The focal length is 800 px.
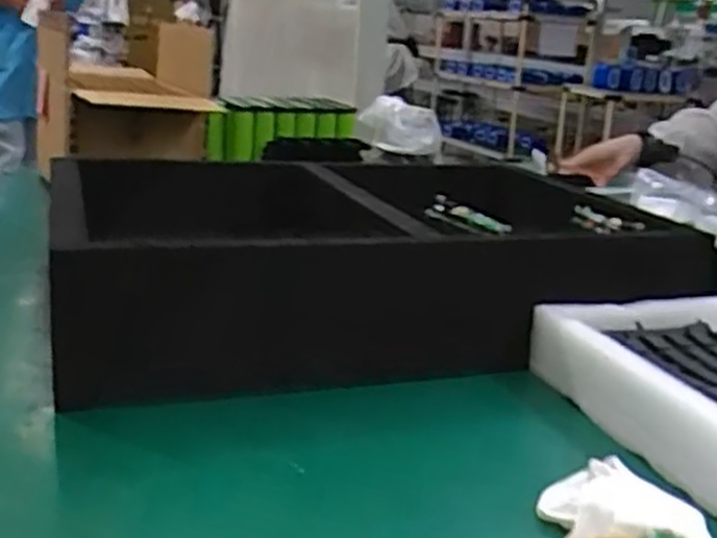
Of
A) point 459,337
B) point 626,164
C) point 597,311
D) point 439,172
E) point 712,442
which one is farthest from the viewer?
point 626,164

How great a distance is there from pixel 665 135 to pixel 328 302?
3.108 feet

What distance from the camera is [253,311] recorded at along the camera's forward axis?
877 millimetres

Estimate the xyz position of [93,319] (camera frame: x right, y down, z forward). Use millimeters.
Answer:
(-326, 62, 993)

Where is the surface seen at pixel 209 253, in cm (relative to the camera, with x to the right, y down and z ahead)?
(-15.7, -1.6, 84.9)

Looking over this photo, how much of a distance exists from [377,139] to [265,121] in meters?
0.20

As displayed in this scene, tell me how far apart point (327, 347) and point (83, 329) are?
33.8 centimetres

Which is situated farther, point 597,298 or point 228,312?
point 228,312

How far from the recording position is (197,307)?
900 millimetres

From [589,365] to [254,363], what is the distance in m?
0.42

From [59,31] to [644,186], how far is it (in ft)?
2.58

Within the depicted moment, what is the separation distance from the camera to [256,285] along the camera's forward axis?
0.85 m

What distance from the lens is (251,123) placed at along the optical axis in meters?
1.21

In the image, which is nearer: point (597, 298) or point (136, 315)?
point (597, 298)

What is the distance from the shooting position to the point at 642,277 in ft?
2.25

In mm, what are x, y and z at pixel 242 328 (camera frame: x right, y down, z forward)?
(-129, 66, 894)

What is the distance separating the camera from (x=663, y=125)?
1.50m

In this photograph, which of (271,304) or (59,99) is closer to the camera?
(271,304)

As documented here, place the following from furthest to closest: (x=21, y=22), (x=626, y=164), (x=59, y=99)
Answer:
1. (x=21, y=22)
2. (x=626, y=164)
3. (x=59, y=99)

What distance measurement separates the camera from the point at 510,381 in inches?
25.76

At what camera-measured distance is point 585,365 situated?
60.7 centimetres

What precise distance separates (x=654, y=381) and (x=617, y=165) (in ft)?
3.20

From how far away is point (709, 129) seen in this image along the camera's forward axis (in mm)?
1464
